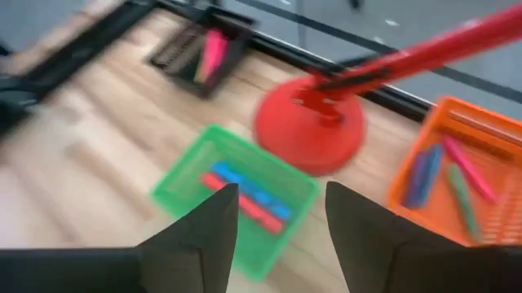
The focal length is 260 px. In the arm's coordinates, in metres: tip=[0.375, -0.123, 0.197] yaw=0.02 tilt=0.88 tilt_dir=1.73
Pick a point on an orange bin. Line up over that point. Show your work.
Orange bin: at (457, 176)
Spot straight below the gripper: (299, 256)
Offset right in the image: about 0.188 m
Offset up in the image: about 0.082 m
Image right, in the arm's axes = (cos(yaw), sin(yaw)) = (cos(0.02), sin(0.02)) = (1.000, 0.020)
Image up, in the arm's axes = (-sin(yaw), cos(yaw)) = (-0.020, 1.000)
Move = offset right * image right + offset up * image up = 0.188 * (1.000, 0.020) + 0.082 * (-0.020, 1.000) = (0.186, 0.086) m
New position = tip + move = (0.375, -0.123) + (0.186, 0.086) = (0.561, -0.037) m
Length of the move = sqrt(0.186^2 + 0.086^2) = 0.205 m
Already lined up (within 0.02 m)? 0.205 >= 0.02, so no
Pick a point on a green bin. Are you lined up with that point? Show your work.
Green bin: at (193, 189)
Spot straight below the gripper: (299, 256)
Offset right in the image: about -0.128 m
Offset up in the image: about 0.083 m
Image right, in the arm's axes = (cos(yaw), sin(yaw)) = (cos(0.02), sin(0.02)) = (1.000, 0.020)
Image up, in the arm's axes = (-sin(yaw), cos(yaw)) = (-0.020, 1.000)
Move = offset right * image right + offset up * image up = -0.128 * (1.000, 0.020) + 0.083 * (-0.020, 1.000) = (-0.130, 0.080) m
New position = tip + move = (0.375, -0.123) + (-0.130, 0.080) = (0.245, -0.043) m
Length of the move = sqrt((-0.130)^2 + 0.080^2) = 0.153 m
Lined up (within 0.02 m)? 0.153 >= 0.02, so no
